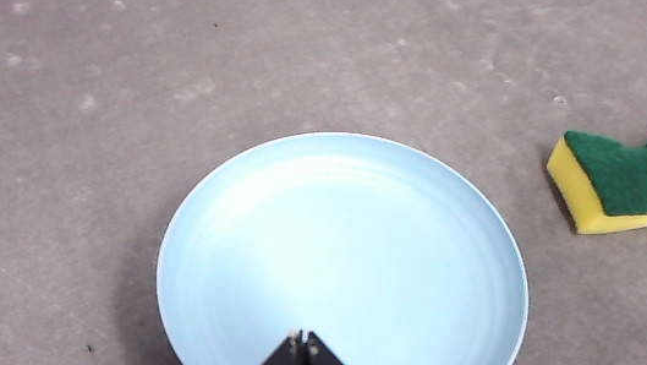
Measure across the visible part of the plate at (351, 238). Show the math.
Actual size ≈ 20.3 cm
Edges: (161, 248), (526, 304)
Size in pixels = √((526 - 161)² + (304 - 248)²) = 369 px
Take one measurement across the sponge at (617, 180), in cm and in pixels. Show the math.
Actual size ≈ 6.0 cm
Edges: (615, 140), (621, 231)
Size in pixels = √((621 - 615)² + (231 - 140)²) = 91 px
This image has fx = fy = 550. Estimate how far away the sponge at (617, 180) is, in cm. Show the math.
Depth = focal length · actual size / size in pixels = 550 · 6.0 / 91 = 36.3 cm
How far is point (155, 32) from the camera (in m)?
0.46
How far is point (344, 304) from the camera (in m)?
0.32
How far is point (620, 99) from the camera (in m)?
0.44
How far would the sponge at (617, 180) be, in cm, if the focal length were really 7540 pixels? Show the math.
Depth = focal length · actual size / size in pixels = 7540 · 6.0 / 91 = 497.1 cm
